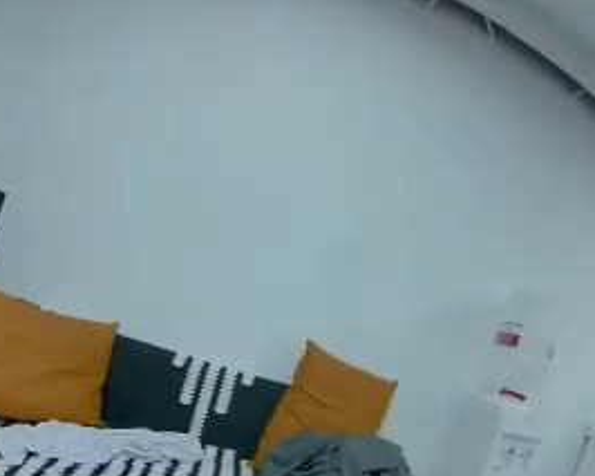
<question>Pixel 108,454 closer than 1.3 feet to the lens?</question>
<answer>No</answer>
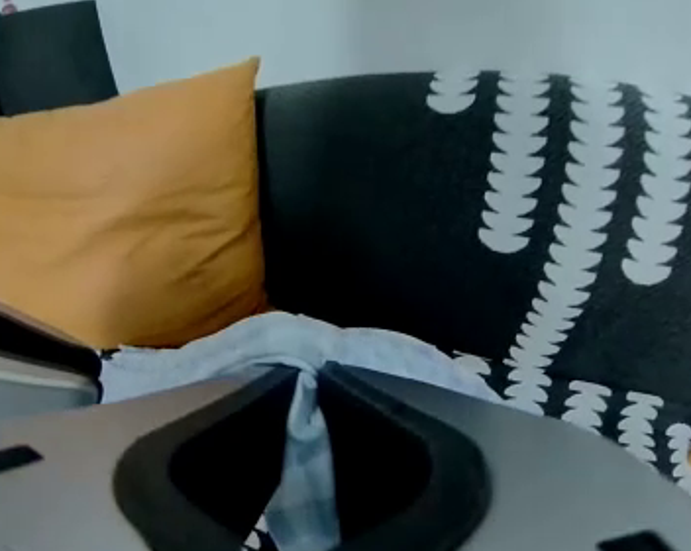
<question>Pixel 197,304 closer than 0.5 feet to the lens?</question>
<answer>No</answer>
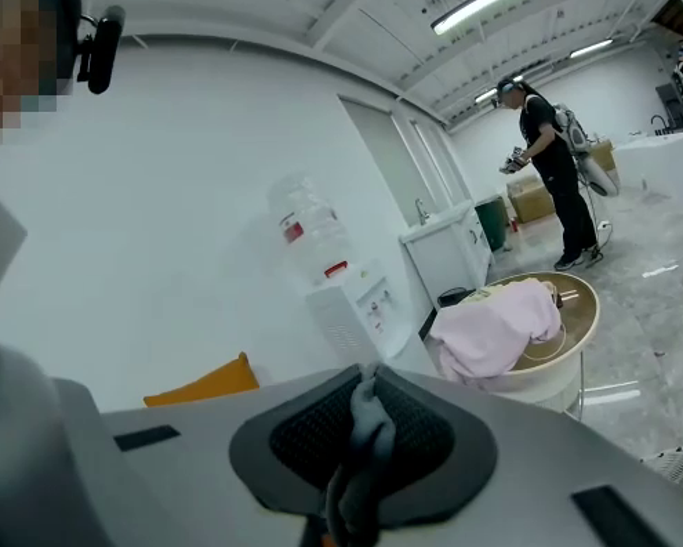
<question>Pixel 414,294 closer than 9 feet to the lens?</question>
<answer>Yes</answer>
